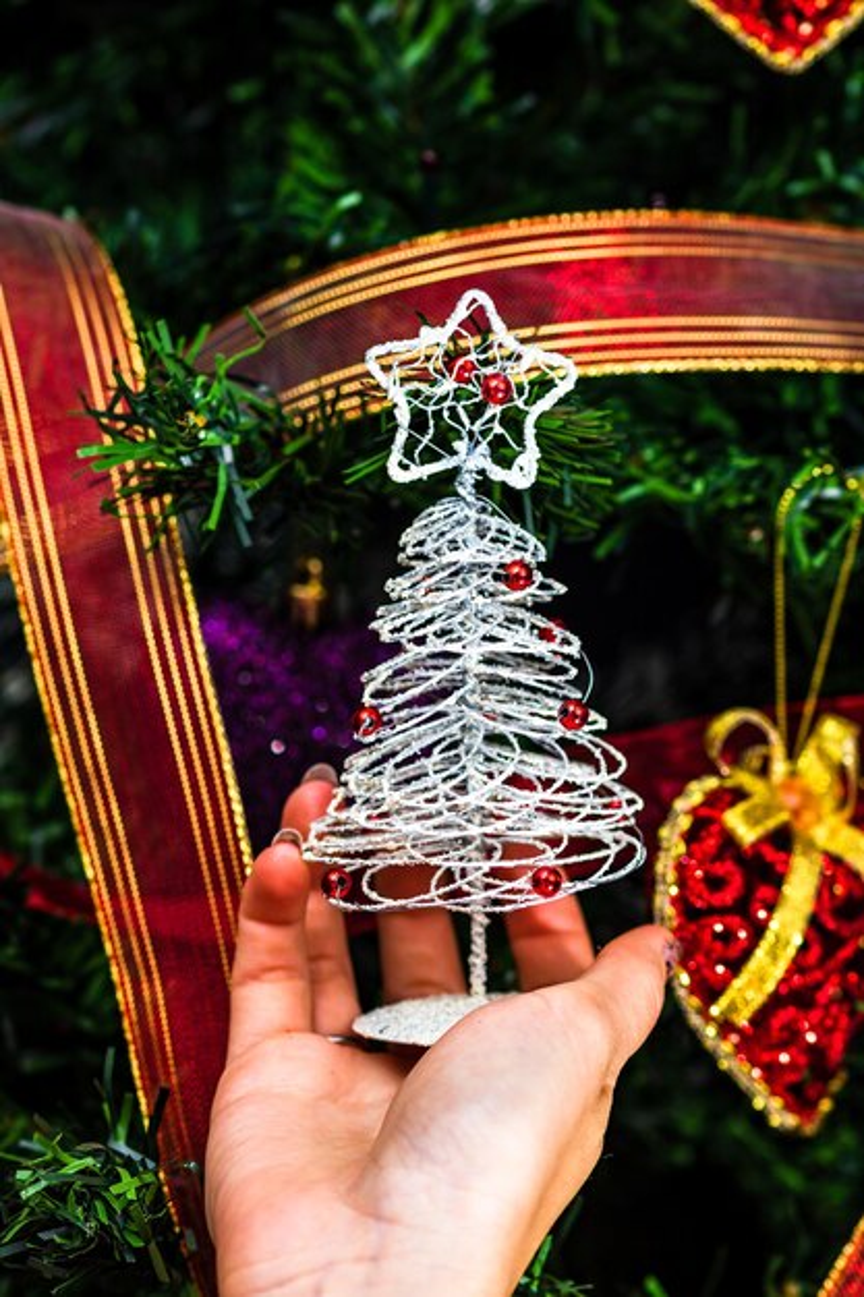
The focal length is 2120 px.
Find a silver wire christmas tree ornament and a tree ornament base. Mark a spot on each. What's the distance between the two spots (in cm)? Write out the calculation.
Silver wire christmas tree ornament: at (473, 676), depth ≈ 47.3 cm
Tree ornament base: at (419, 1018), depth ≈ 49.1 cm
Difference in the image plane ≈ 8.0 cm
Depth difference = 49.1 − 47.3 = 1.8 cm
Total distance = √(difference in the image plane² + depth difference²) = √(8.0² + 1.8²) = 8.2 cm
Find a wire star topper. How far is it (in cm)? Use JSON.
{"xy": [469, 396], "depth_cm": 47.3}
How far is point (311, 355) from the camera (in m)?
0.523
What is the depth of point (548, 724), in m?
0.475
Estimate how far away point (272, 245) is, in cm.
59.3
